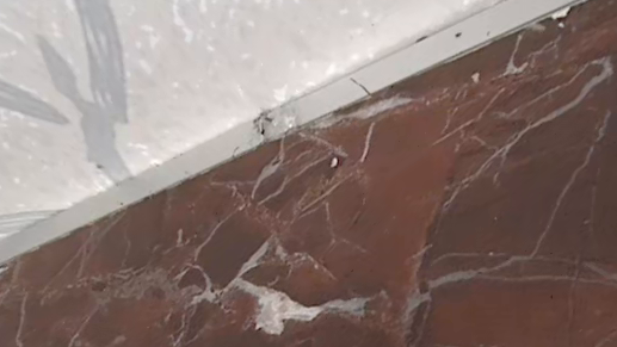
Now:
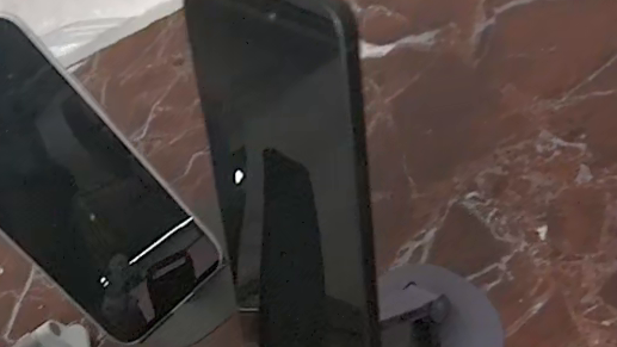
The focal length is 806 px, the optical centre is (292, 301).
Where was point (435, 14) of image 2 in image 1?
[365, 276]
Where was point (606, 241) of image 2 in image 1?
out of view
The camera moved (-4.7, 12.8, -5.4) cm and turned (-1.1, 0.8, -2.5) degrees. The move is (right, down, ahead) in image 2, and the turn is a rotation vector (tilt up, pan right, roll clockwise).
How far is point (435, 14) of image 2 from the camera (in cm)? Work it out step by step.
Match in image 1: (365, 276)
Lens distortion: small, but non-square pixels can throw off triangulation
Estimated depth ≈ 43.4 cm
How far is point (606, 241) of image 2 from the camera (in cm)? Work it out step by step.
Match in image 1: out of view, so can't triangulate
Estimated depth ≈ 33.5 cm
